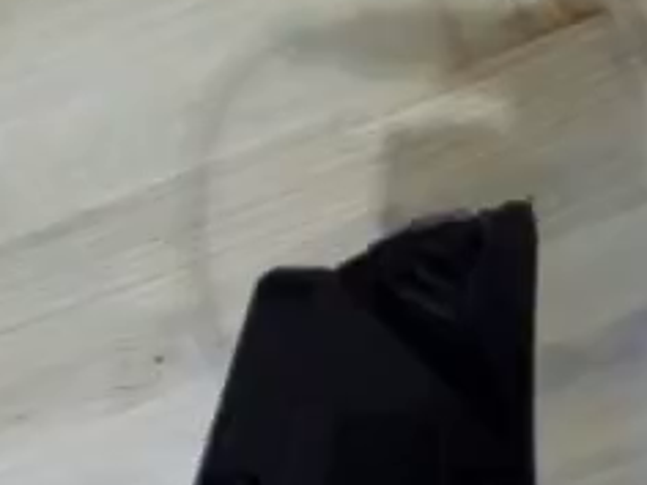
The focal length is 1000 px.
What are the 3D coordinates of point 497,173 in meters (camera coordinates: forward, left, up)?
(0.461, -0.081, 0.032)

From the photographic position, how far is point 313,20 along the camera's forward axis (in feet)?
1.523

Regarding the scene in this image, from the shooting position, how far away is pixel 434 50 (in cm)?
45.8

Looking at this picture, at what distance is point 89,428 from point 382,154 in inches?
7.26

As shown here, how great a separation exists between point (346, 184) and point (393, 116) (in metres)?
0.039

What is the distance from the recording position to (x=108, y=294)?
1.616 ft

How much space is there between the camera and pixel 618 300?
1.510ft

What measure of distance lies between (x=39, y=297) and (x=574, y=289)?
246 millimetres

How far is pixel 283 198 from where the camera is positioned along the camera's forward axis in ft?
1.562

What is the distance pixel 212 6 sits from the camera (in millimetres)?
470

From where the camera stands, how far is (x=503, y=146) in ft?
1.505

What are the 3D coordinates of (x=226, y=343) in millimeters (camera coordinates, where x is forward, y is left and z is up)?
(488, 42, -46)

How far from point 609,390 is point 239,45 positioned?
0.237 meters

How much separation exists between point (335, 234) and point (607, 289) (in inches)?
5.12

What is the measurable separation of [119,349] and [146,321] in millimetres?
18

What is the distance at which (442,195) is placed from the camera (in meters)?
0.465

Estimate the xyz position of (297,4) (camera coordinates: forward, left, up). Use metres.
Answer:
(0.464, 0.012, 0.110)

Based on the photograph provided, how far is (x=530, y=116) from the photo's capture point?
45.5 centimetres
